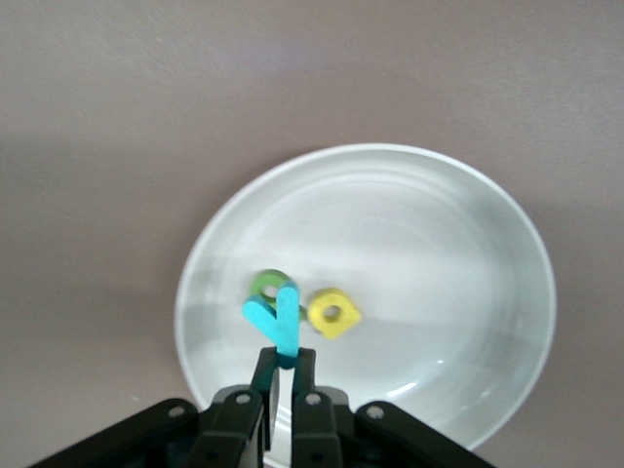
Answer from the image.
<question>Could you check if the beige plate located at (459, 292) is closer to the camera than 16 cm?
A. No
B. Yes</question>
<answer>A</answer>
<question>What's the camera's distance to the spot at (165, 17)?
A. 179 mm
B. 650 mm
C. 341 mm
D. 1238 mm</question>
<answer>A</answer>
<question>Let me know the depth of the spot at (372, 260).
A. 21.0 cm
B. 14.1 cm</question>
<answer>A</answer>
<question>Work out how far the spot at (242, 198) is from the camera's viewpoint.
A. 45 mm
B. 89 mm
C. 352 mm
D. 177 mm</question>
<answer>D</answer>
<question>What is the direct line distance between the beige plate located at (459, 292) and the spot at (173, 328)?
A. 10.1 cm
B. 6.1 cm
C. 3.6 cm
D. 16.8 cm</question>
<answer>D</answer>
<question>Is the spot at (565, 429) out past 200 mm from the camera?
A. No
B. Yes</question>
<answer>B</answer>
